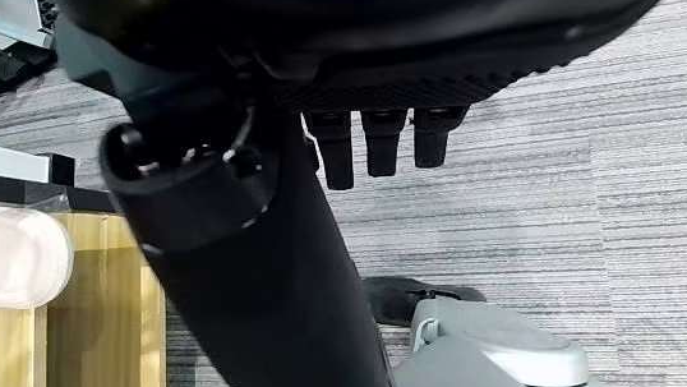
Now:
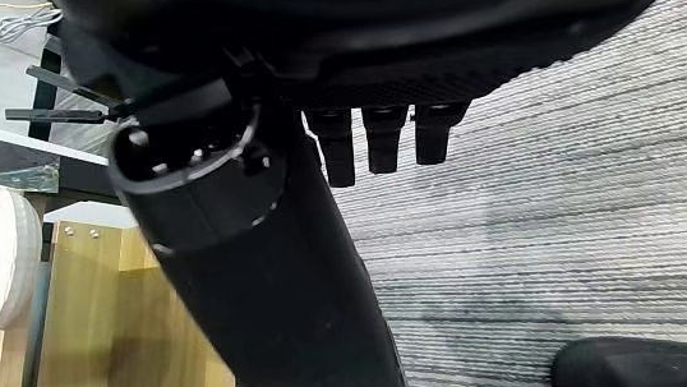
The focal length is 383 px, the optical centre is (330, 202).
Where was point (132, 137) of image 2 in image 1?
on the gripper
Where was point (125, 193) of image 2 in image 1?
on the gripper
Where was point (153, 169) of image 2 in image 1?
on the gripper
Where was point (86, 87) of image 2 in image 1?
on the gripper
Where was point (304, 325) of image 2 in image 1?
on the gripper
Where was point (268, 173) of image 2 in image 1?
on the gripper
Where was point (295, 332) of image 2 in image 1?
on the gripper
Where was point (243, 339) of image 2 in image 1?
on the gripper
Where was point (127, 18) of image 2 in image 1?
on the gripper
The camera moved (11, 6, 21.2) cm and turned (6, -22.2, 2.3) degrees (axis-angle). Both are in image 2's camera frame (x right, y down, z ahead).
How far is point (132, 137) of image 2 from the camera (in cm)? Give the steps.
In image 1: it moves with the camera, so can't triangulate
Depth ≈ 6.0 cm
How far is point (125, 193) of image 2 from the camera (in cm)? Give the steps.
In image 1: it moves with the camera, so can't triangulate
Depth ≈ 5.3 cm
